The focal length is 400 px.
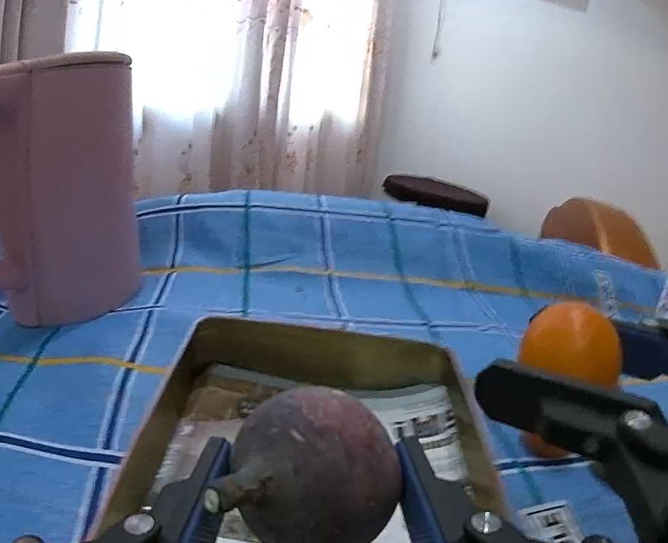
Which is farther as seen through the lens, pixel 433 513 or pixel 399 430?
pixel 399 430

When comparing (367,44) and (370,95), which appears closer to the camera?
(367,44)

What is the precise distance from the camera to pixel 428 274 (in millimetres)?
421

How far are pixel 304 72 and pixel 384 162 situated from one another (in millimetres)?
1088

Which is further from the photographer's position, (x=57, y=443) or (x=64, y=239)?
(x=64, y=239)

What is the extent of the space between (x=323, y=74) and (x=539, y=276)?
5.613ft

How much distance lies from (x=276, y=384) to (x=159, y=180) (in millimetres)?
1063

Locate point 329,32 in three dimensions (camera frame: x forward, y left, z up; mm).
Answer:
(1721, 4, 1189)

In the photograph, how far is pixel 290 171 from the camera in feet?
5.761

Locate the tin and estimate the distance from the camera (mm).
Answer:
[467,414], 178 mm

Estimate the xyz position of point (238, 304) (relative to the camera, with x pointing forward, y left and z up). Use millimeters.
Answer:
(326, 79, -27)

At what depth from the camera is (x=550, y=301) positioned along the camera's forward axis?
430mm

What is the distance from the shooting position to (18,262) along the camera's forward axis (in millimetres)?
236

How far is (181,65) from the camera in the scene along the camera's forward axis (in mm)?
1028

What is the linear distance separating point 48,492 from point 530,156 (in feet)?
8.767

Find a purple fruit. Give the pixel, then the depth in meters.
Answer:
[317,474], 0.084 meters

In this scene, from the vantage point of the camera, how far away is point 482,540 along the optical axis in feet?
0.207

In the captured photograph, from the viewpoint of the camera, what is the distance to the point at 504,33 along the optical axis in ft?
6.750

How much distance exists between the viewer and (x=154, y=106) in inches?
40.00
